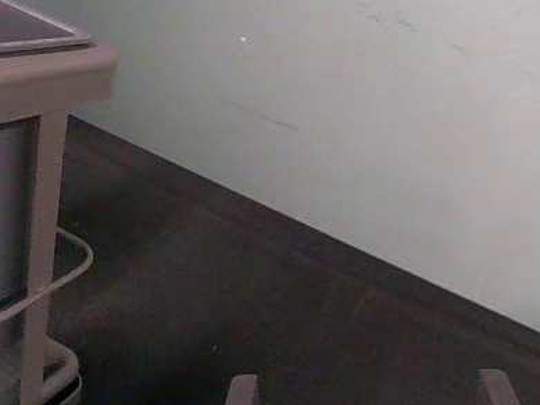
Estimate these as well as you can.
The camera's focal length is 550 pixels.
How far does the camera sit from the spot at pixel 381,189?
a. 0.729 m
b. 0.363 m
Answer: a.
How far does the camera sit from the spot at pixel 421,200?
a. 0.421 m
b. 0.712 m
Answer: b.
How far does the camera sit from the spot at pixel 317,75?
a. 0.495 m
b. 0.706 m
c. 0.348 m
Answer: b.
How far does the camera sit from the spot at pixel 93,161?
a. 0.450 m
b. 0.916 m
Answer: a.
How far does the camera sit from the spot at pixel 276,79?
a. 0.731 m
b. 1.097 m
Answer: a.
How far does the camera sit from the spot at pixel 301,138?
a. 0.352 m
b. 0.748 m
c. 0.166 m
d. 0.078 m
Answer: b.
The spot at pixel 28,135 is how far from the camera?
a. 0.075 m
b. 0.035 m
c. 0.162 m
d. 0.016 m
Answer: c.
